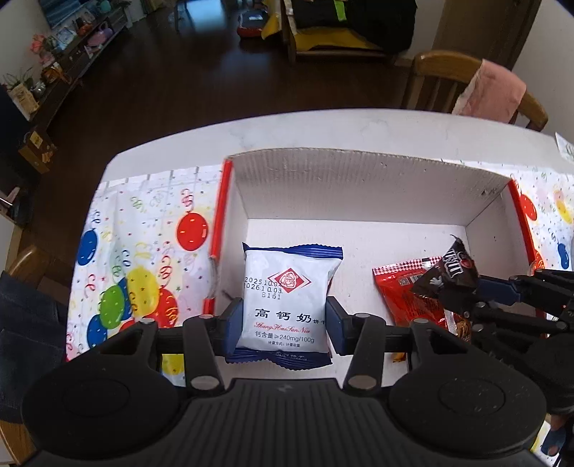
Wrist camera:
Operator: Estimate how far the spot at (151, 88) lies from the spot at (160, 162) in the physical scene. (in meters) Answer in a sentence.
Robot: The vector from the spot at (160, 162) to the spot at (151, 88) has a length of 1.85 m.
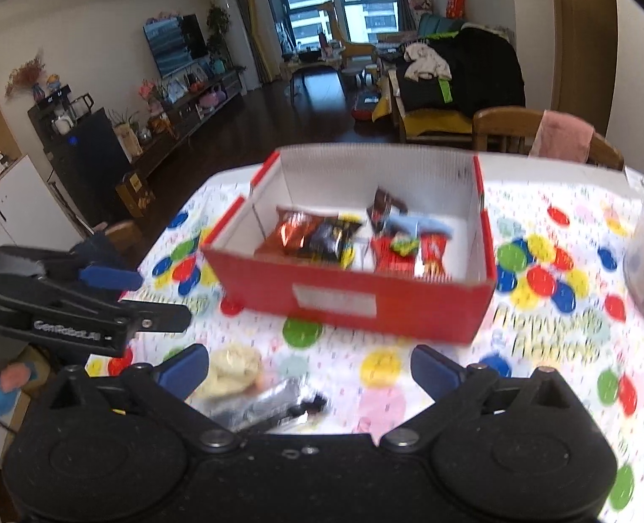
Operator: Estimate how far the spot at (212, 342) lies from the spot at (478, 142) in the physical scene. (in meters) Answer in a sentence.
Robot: The vector from the spot at (478, 142) to the spot at (212, 342) has a length of 0.77 m.
